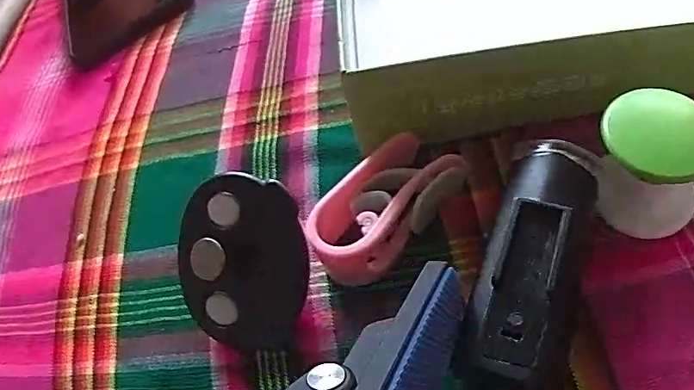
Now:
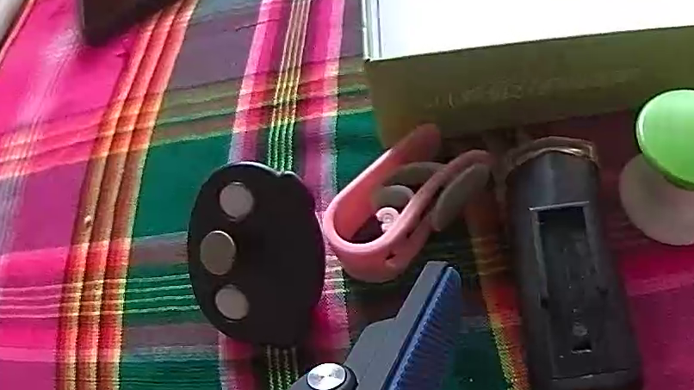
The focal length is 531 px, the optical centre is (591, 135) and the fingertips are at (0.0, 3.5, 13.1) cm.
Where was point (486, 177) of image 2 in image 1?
[461, 181]
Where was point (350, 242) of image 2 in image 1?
[333, 246]
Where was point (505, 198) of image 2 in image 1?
[489, 200]
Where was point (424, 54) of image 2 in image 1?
[399, 64]
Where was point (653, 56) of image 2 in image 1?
[623, 58]
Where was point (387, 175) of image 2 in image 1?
[365, 181]
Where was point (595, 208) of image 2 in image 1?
[575, 207]
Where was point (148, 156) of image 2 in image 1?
[137, 175]
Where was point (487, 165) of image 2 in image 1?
[461, 169]
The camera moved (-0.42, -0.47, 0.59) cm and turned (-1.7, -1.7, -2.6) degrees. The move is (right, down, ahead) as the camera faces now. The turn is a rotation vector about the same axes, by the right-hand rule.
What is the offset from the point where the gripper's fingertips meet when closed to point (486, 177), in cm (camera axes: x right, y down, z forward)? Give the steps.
Match in image 1: (461, 181)
Lens distortion: small
With the camera's turn undone = (461, 181) rotated by (1.7, 1.7, 2.6) degrees = (476, 159)
Disparity in y = 159 − 177 = -18 px
Pixels from centre = 159 − 135 = 24 px
Depth = (focal length × move down − pixels from centre × move ahead) ÷ disparity = (531 × (-0.47) − 24 × 0.59) ÷ (-18) = (-249.57 − 14.16) ÷ (-18) = -263.73 ÷ (-18) = 14.7 cm
Right of the camera = (x − centre x) × depth ÷ focal length = (486 − 591) × 14.7 ÷ 531 = -2.9 cm
Down from the camera = (y − centre y) × depth ÷ focal length = (177 − 135) × 14.7 ÷ 531 = 1.2 cm
From the fingertips = (right, down, depth) − fingertips = (-2.9, 1.2, 14.7) − (0.0, 3.5, 13.1) = (-2.9, -2.3, 1.6) cm
Is that point where the fingertips would close? no
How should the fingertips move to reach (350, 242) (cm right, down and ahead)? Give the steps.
Match in image 1: (333, 246)
Lens distortion: large, but it mostly cancels out here
With the camera's turn undone = (333, 246) rotated by (1.7, 1.7, 2.6) degrees = (349, 217)
Disparity in y = 217 − 242 = -25 px
Pixels from centre = 217 − 135 = 82 px
Depth = (focal length × move down − pixels from centre × move ahead) ÷ disparity = (531 × (-0.47) − 82 × 0.59) ÷ (-25) = (-249.57 − 48.38) ÷ (-25) = -297.95 ÷ (-25) = 11.9 cm
Right of the camera ≈ -5.9 cm
Down from the camera ≈ 2.6 cm
From the fingertips = (right, down, depth) − fingertips = (-5.9, 2.6, 11.9) − (0.0, 3.5, 13.1) = (-5.9, -0.9, -1.2) cm
Is that point where the fingertips would close? no
